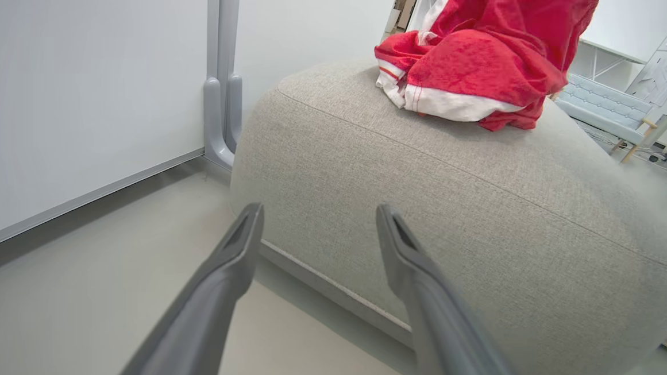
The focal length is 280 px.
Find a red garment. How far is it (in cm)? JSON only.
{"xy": [496, 53], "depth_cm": 28.4}
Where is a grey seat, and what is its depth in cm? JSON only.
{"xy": [544, 239], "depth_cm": 26.7}
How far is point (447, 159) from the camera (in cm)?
29.6
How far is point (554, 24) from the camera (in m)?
0.28
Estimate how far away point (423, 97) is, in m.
0.31
